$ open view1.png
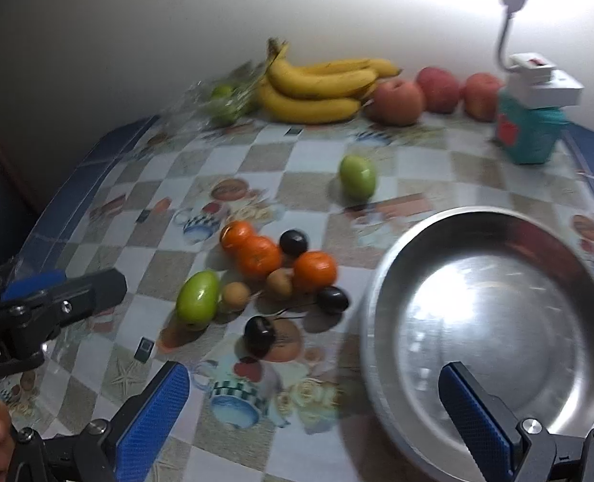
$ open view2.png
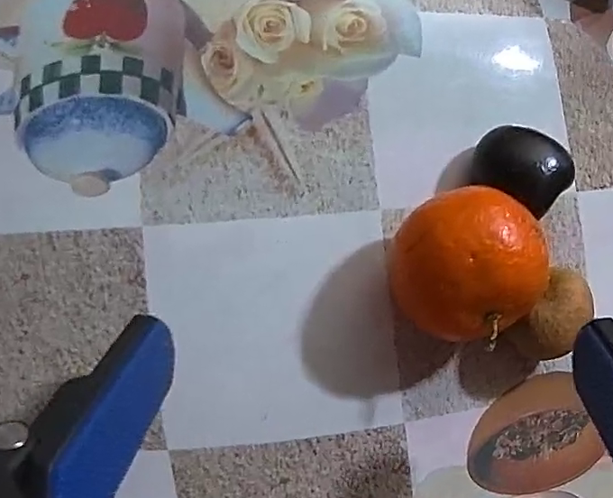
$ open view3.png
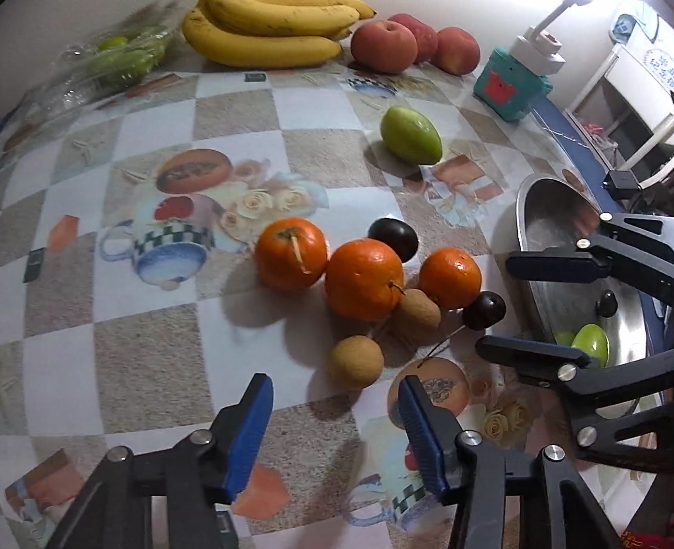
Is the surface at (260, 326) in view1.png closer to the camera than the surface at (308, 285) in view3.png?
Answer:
no
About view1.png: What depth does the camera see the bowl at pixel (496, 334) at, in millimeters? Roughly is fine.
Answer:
190 mm
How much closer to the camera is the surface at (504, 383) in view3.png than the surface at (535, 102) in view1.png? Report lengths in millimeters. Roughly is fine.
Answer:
62 mm
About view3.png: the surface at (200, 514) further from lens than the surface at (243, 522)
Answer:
no
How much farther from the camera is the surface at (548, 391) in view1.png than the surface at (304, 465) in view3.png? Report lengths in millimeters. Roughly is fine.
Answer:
26 mm
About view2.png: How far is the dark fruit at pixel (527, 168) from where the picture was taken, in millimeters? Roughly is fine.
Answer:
140 mm
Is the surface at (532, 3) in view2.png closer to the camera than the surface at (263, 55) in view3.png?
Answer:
yes
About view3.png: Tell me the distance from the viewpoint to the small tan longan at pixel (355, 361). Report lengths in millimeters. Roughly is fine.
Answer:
128 mm
